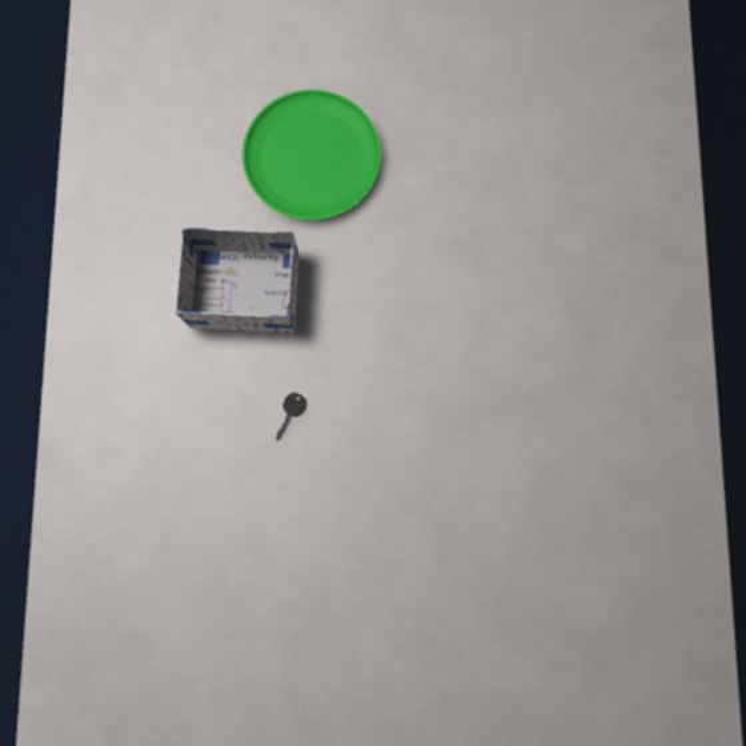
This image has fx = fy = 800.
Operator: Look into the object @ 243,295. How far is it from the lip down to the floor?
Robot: Approx. 2.8 in
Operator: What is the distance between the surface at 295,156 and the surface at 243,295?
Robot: Approx. 6.9 in
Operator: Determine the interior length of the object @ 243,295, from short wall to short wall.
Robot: Approx. 4.5 in
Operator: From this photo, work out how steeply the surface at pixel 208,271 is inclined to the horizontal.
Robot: Approx. 0°
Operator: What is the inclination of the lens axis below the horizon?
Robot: Approx. 80°
